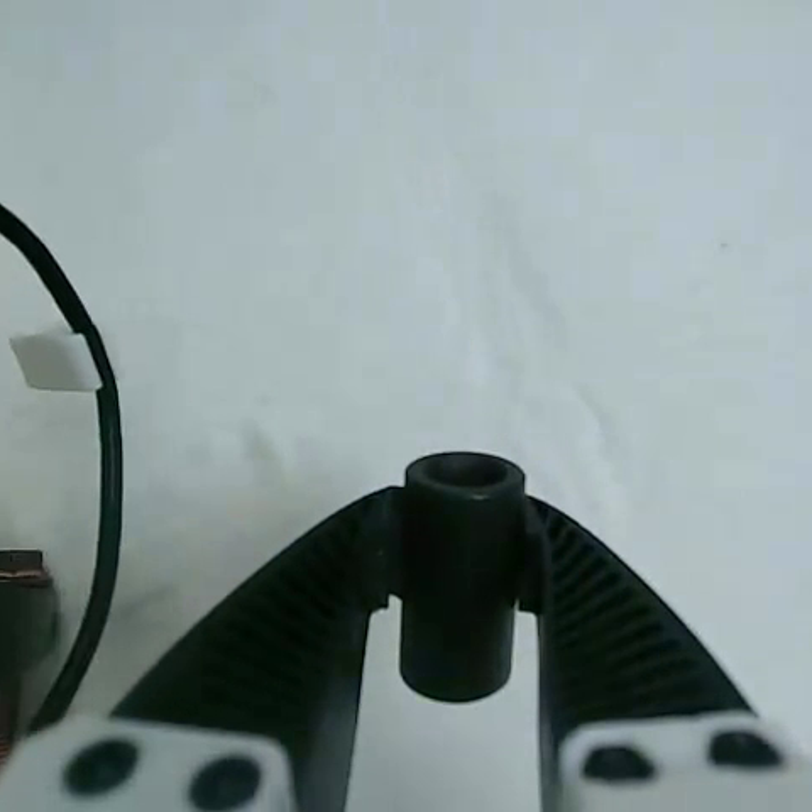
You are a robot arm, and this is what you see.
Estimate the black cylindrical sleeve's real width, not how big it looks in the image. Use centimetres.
1.9 cm
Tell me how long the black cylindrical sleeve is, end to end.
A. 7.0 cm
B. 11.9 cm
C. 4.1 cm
C.
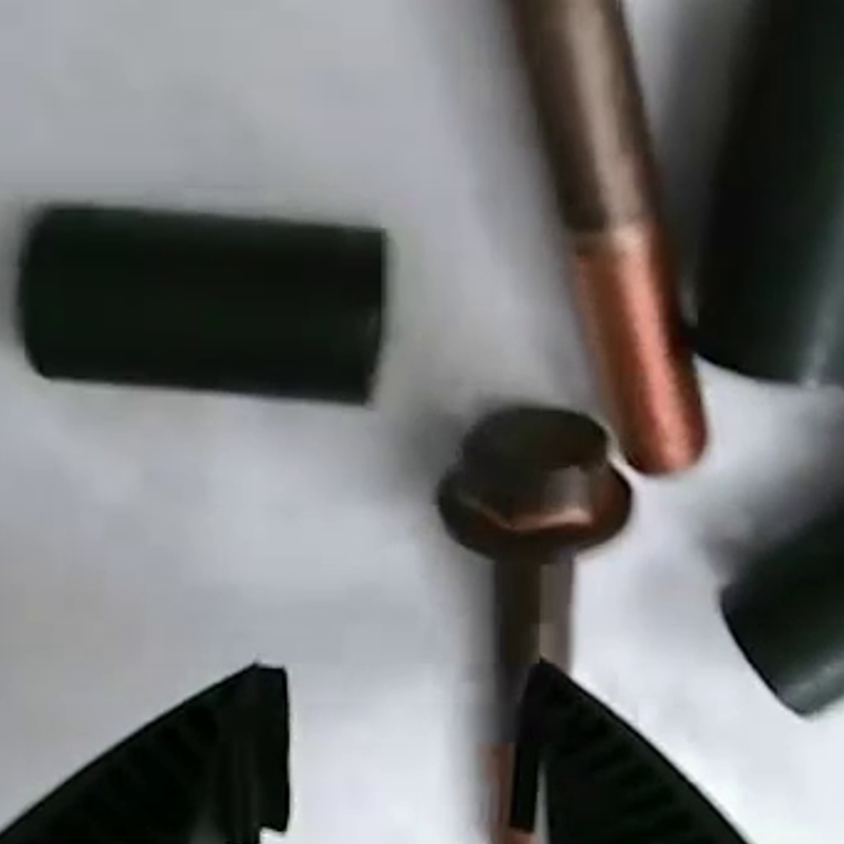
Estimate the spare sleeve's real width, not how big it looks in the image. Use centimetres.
1.8 cm
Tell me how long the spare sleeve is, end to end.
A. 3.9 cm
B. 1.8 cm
A.
